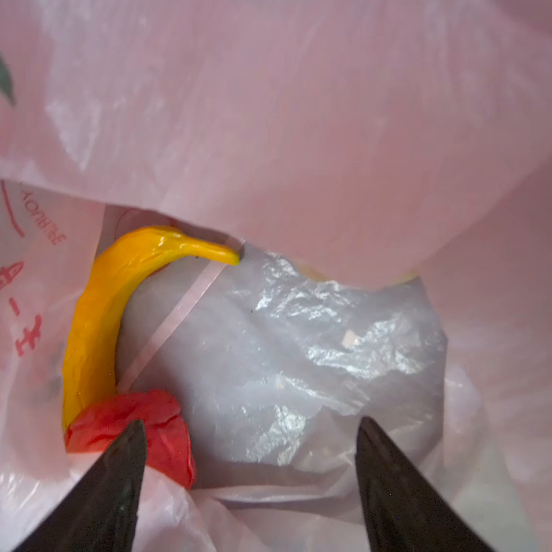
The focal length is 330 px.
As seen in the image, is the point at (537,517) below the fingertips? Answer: Yes
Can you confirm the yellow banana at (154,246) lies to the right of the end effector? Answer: No
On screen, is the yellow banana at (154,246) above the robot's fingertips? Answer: Yes
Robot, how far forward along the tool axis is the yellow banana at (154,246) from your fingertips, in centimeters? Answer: 11.2 centimeters
